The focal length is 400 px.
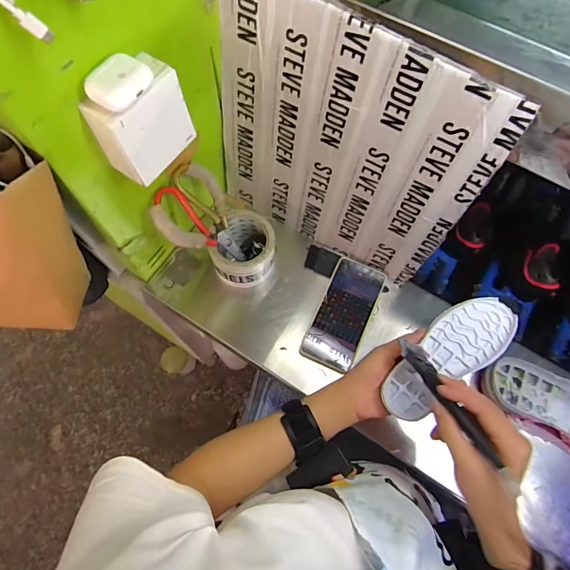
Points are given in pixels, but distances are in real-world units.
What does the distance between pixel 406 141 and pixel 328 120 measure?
3.79 inches

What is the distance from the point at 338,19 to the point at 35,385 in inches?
53.83

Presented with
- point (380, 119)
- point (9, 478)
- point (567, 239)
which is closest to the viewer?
point (380, 119)

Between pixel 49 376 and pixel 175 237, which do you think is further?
pixel 49 376

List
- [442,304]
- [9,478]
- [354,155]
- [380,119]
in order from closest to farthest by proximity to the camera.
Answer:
1. [380,119]
2. [354,155]
3. [442,304]
4. [9,478]

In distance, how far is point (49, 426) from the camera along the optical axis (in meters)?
1.241

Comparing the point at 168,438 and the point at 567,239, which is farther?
the point at 168,438

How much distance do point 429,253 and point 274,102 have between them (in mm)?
283

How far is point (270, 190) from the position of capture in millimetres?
621

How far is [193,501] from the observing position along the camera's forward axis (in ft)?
1.031

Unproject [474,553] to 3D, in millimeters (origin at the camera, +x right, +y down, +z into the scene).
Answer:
(189, 269, 396)

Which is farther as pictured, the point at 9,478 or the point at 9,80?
the point at 9,478

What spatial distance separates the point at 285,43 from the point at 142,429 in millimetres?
1159

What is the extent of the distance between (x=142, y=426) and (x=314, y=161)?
1047mm

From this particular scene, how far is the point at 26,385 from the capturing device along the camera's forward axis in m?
1.272

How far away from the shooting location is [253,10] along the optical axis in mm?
415

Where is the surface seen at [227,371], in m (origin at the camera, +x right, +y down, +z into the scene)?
(-0.189, 0.282, 1.292)

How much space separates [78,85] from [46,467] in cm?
126.3

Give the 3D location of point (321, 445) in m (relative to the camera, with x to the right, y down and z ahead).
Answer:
(0.041, 0.181, 0.445)

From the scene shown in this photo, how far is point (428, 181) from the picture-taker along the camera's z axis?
451 millimetres

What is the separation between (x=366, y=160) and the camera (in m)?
0.478

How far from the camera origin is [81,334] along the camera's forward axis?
134.1 centimetres

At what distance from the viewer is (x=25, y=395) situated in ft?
4.135
